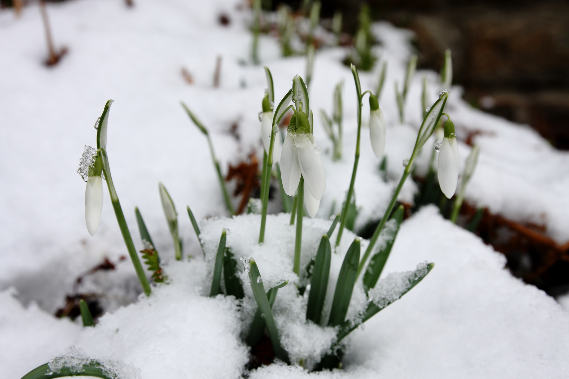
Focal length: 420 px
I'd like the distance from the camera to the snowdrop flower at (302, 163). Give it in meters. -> 0.115 meters
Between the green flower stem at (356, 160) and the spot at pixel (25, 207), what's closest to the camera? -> The green flower stem at (356, 160)
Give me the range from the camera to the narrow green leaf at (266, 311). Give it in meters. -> 0.142 meters
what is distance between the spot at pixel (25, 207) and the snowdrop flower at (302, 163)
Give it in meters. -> 0.179 meters
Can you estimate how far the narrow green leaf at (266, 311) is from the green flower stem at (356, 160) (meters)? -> 0.061 meters
